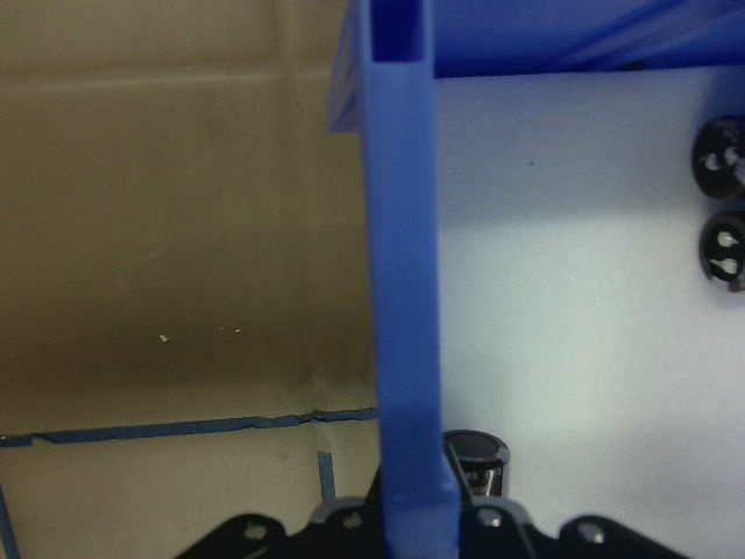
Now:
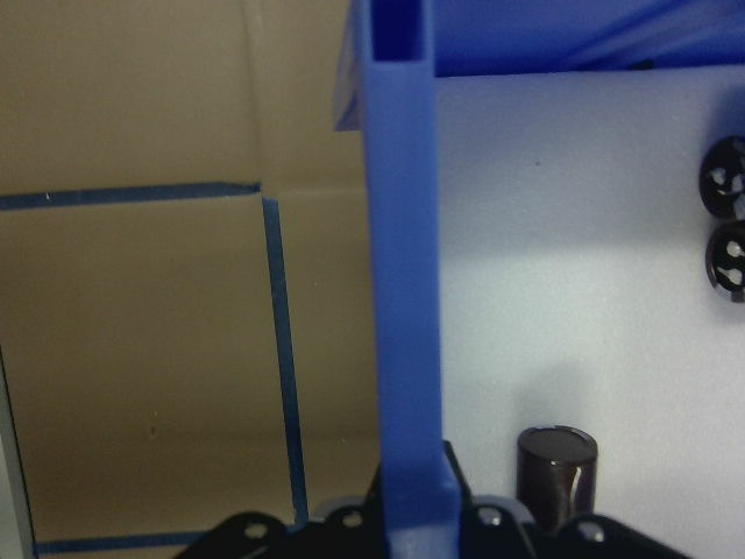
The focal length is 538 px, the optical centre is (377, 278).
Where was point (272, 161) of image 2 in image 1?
out of view
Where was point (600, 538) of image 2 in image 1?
on the gripper
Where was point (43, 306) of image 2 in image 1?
out of view
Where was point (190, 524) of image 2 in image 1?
out of view
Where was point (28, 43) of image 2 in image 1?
out of view
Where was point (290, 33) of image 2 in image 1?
out of view
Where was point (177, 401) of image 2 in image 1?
out of view
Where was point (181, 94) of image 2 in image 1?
out of view
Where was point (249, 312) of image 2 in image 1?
out of view
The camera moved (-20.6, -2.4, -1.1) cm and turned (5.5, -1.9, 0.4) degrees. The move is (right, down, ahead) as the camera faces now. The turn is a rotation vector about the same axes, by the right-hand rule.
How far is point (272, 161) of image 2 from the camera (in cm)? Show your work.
Same point in image 1: out of view, so can't triangulate
Depth by eye ≈ 35.0 cm
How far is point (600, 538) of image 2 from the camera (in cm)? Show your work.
Same point in image 1: it moves with the camera, so can't triangulate
Depth by eye ≈ 10.6 cm
